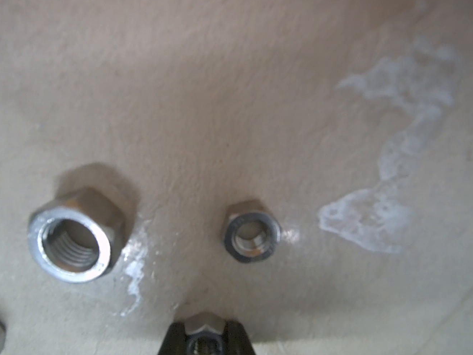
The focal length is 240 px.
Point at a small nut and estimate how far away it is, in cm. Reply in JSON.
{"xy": [251, 230], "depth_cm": 8.2}
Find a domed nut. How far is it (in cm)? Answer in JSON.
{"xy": [206, 349], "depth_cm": 9.3}
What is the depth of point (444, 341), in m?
0.10
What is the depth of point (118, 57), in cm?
6.7
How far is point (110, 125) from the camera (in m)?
0.07
